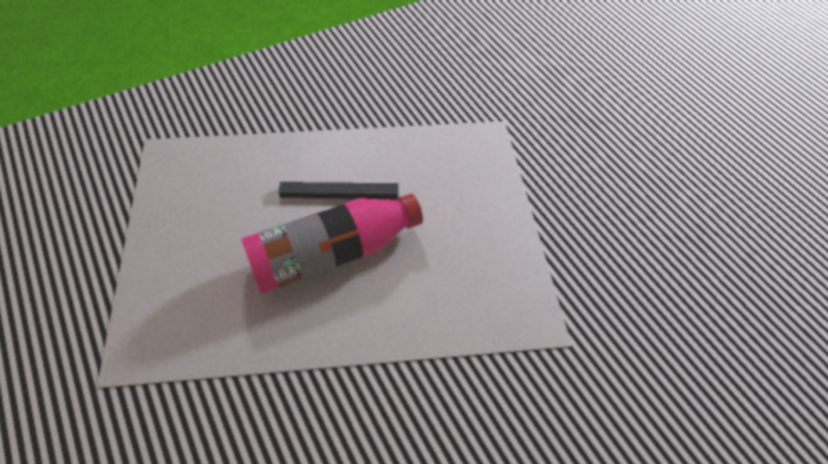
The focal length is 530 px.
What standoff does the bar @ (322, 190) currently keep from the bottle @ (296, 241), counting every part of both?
21 mm.

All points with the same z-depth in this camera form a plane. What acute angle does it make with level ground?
34 deg.

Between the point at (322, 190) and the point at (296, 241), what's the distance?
94 mm.

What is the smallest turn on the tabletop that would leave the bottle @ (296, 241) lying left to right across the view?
25 deg.

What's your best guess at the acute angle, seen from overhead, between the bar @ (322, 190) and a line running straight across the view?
2 deg.

